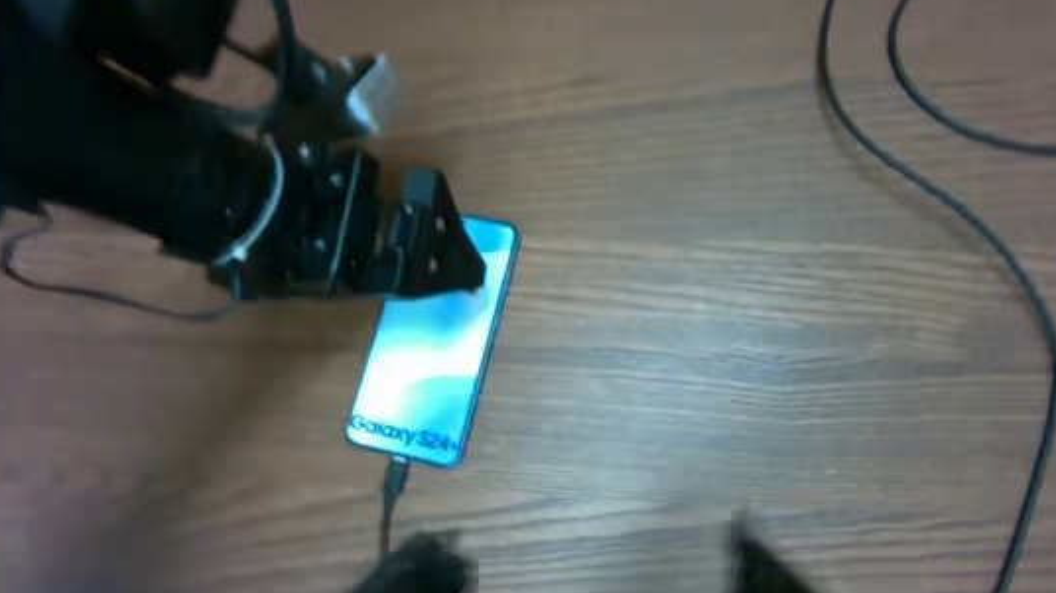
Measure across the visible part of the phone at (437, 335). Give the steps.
Physical size ≈ 7.5 cm
Endpoints: (380, 319), (490, 351)
Size in pixels = √((490 - 380)² + (351 - 319)²) = 115 px
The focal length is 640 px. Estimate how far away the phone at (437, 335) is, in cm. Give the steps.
Distance = focal length · physical size / size in pixels = 640 · 7.5 / 115 = 41.7 cm
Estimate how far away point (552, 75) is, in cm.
44.4
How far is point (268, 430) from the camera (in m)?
0.41
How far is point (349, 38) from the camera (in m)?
0.46
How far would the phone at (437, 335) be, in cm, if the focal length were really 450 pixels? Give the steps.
Distance = focal length · physical size / size in pixels = 450 · 7.5 / 115 = 29.3 cm
